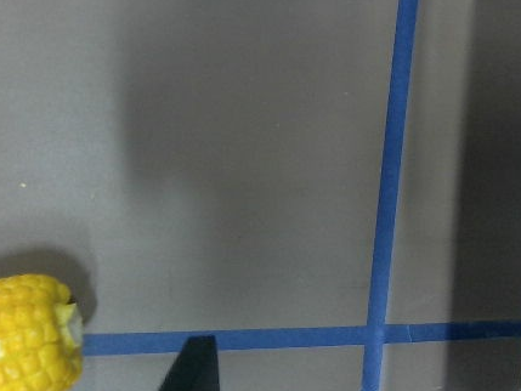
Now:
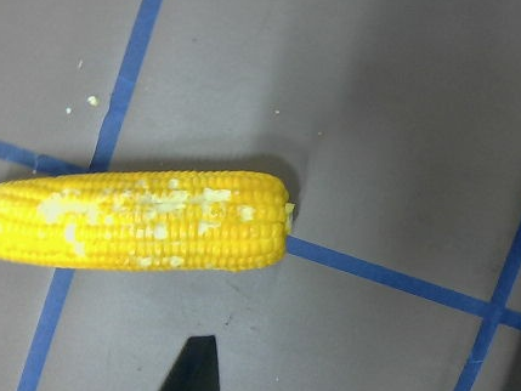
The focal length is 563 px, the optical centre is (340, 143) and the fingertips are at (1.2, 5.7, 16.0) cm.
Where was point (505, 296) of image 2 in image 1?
[383, 312]
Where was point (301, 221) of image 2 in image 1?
[105, 312]
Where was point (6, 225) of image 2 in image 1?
out of view
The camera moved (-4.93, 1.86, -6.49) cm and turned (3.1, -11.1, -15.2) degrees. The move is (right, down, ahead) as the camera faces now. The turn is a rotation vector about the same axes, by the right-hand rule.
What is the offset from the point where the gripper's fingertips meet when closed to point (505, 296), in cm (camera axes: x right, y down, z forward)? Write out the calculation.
Match in image 1: (383, 312)
Lens distortion: small
Without the rotation = (383, 312) rotated by (-3.1, 11.1, 15.2) degrees = (443, 371)
Shift in y = 371 - 296 = 75 px
Pixels from centre = 371 - 143 = 228 px
Depth = (focal length × move down - pixels from centre × move ahead) / shift = (563 × 1.86 - 228 × (-6.49)) / 75 = (1047.18 - (-1479.72)) / 75 = 2526.9 / 75 = 33.7 cm
Right of the camera = (x - centre x) × depth / focal length = (505 - 340) × 33.7 / 563 = 9.9 cm
Down from the camera = (y - centre y) × depth / focal length = (296 - 143) × 33.7 / 563 = 9.2 cm
From the fingertips = (right, down, depth) - fingertips = (9.9, 9.2, 33.7) - (1.2, 5.7, 16.0) = (8.7, 3.5, 17.7) cm
Between the fingers? no
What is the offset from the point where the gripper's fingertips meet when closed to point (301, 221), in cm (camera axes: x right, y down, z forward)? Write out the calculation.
Match in image 1: (105, 312)
Lens distortion: small
Without the rotation = (105, 312) rotated by (-3.1, 11.1, 15.2) degrees = (184, 283)
Shift in x = 184 - 301 = -117 px
Pixels from centre = 184 - 340 = -156 px
Depth = (focal length × move right - pixels from centre × move ahead) / shift = (563 × (-4.93) - (-156) × (-6.49)) / (-117) = (-2775.59 - 1012.44) / (-117) = -3788.03 / (-117) = 32.4 cm
Right of the camera = (x - centre x) × depth / focal length = (301 - 340) × 32.4 / 563 = -2.2 cm
Down from the camera = (y - centre y) × depth / focal length = (221 - 143) × 32.4 / 563 = 4.5 cm
From the fingertips = (right, down, depth) - fingertips = (-2.2, 4.5, 32.4) - (1.2, 5.7, 16.0) = (-3.4, -1.2, 16.4) cm
Between the fingers? no
